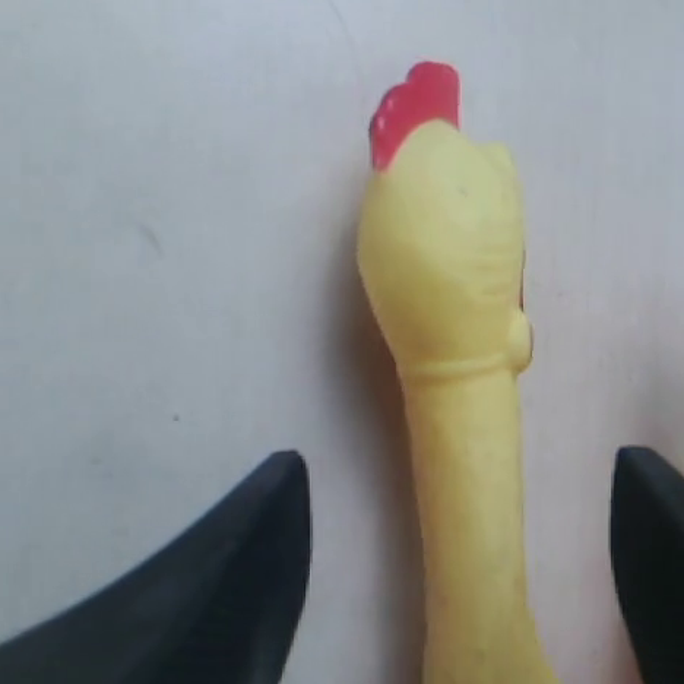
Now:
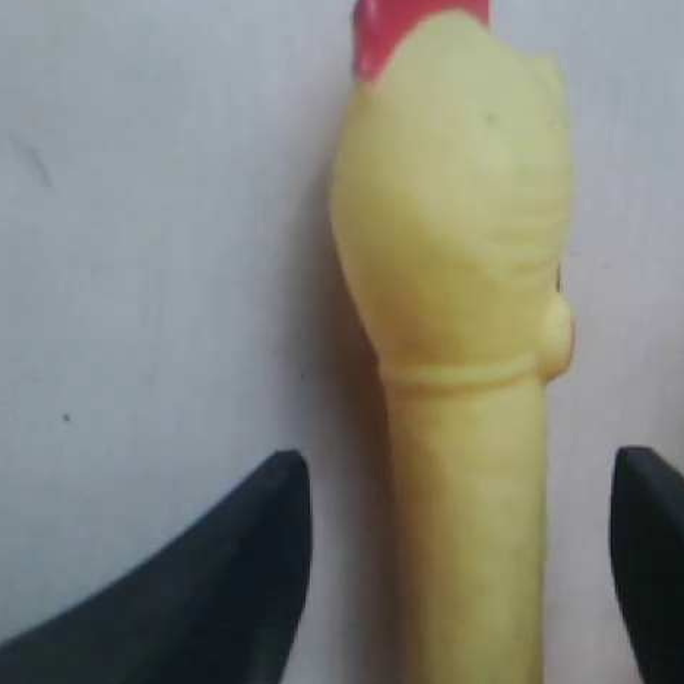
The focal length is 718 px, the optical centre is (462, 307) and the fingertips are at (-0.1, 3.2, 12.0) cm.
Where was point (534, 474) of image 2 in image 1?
[512, 440]
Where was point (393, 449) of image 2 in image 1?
[411, 426]
